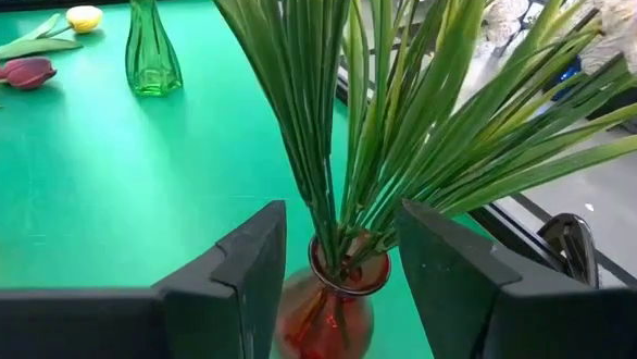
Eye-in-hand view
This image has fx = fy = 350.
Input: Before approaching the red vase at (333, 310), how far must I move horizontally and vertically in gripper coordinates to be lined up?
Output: 0.006 metres right; 0.100 metres down
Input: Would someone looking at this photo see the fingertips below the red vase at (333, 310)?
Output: no
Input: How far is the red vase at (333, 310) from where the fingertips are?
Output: approximately 0.121 metres
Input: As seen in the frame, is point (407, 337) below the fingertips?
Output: yes
